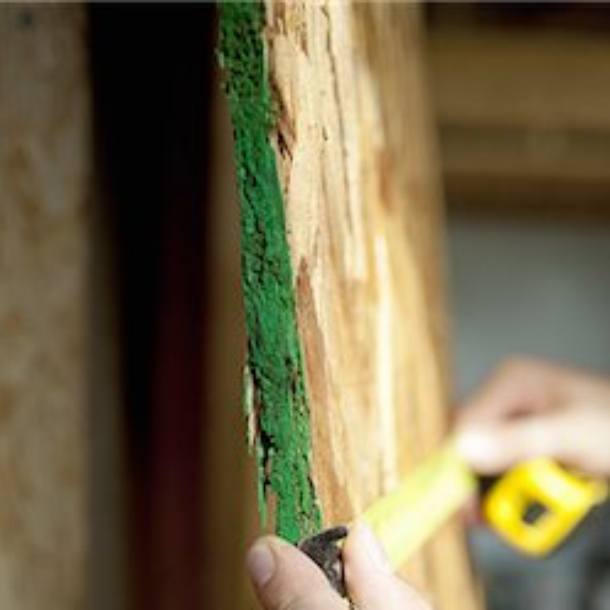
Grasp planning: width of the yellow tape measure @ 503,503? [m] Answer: 0.067m
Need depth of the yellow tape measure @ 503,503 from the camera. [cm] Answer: 129.2cm
